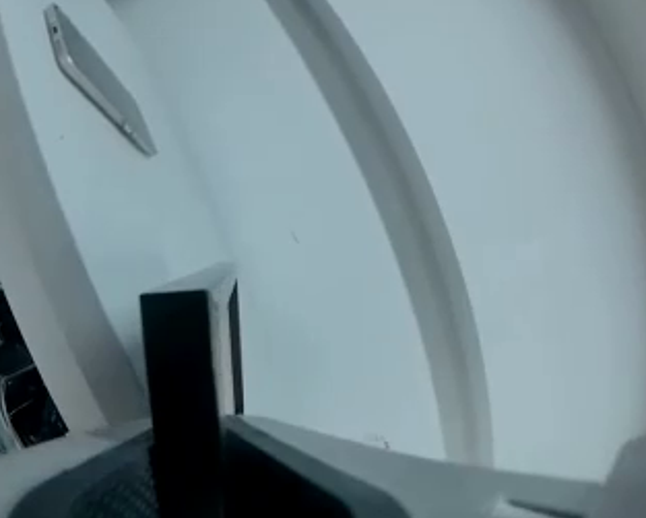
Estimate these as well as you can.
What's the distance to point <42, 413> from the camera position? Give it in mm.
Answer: 530mm
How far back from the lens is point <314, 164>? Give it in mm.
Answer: 1180mm
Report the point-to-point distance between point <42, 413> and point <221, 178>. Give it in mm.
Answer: 982mm
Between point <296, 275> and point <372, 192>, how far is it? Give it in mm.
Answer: 427mm
